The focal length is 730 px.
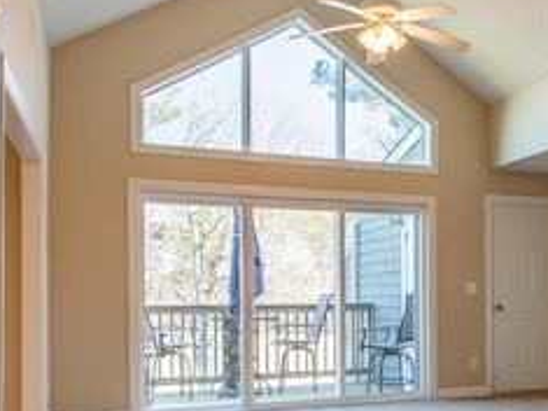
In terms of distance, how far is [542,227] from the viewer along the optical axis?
24.9 ft

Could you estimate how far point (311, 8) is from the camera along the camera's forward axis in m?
7.30

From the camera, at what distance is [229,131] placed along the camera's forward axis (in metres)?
7.02

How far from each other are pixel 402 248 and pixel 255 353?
1.81 meters

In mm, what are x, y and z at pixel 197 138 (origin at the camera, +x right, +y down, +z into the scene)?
(-616, -566, 6947)

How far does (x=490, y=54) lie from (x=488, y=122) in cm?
98

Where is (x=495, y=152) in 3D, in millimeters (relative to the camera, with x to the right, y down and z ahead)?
(2285, -561, 7370)

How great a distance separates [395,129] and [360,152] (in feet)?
1.56

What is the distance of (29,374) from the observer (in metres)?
5.55

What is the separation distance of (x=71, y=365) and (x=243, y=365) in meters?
1.38

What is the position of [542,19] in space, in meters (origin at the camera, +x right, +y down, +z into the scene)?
(2.19, -1.53, 5.83)

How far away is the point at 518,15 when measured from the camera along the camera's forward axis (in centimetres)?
598

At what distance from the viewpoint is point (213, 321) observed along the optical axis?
6.93 metres

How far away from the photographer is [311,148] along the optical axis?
7119 millimetres

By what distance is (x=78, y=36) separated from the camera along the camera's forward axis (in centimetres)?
673

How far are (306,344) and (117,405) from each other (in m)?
1.73

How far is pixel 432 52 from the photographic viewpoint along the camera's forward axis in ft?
24.4

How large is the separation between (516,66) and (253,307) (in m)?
3.29
